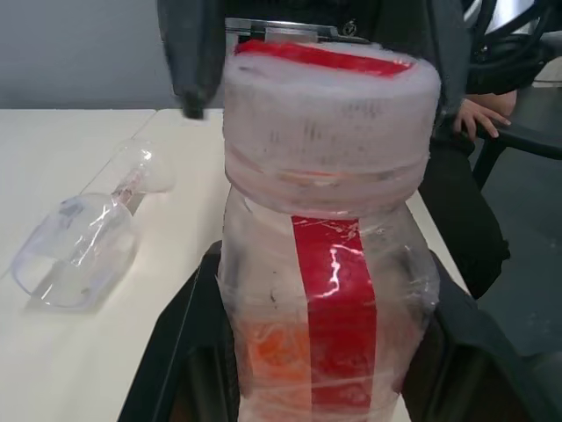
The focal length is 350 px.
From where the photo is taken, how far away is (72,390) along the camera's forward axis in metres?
0.219

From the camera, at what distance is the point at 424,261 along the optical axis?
6.4 cm

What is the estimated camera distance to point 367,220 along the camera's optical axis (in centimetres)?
6.1

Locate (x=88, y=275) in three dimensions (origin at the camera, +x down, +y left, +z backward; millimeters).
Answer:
(53, 164, -290)

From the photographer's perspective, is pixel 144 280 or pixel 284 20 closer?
pixel 284 20

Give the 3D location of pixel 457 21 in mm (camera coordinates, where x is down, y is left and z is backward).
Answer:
(-40, -36, -71)

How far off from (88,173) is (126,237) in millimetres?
157

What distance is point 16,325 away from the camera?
0.256 m

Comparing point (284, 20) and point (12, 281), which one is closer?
point (284, 20)

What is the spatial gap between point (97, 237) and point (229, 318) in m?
0.301

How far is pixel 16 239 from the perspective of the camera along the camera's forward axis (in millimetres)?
323

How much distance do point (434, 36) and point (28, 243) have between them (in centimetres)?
36.7

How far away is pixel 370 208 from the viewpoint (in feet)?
0.198

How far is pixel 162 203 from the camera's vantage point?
14.74 inches

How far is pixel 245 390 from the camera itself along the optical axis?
69 millimetres

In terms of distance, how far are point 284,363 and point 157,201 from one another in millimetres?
343

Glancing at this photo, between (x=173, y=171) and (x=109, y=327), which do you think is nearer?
(x=109, y=327)

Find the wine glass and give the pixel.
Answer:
(83, 240)
